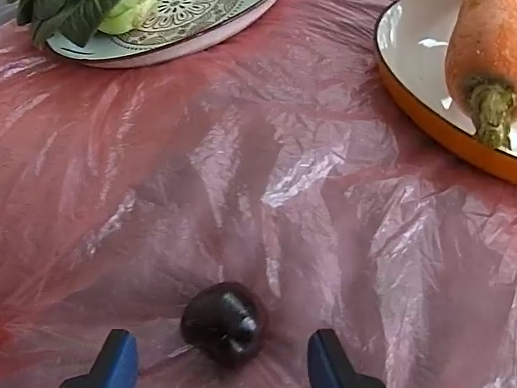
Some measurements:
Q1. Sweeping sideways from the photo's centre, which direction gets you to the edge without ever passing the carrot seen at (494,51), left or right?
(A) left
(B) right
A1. (A)

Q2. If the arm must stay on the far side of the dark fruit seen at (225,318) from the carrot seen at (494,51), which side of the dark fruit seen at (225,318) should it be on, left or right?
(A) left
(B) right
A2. (A)

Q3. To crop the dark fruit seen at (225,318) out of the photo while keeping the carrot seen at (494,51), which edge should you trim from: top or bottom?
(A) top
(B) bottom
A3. (B)

